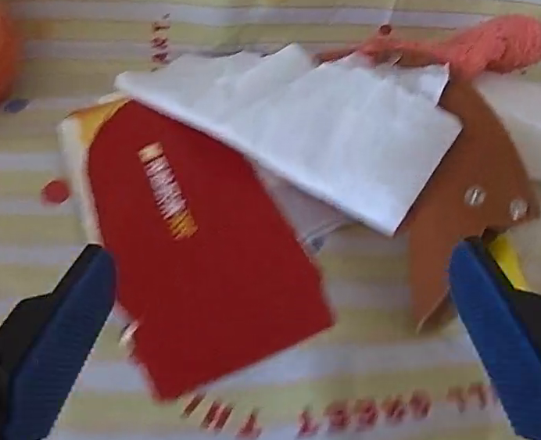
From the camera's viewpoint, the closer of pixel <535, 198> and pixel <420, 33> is pixel <535, 198>.
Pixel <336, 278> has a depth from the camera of 7.2 inches.
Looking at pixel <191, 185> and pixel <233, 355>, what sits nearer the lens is pixel <233, 355>.
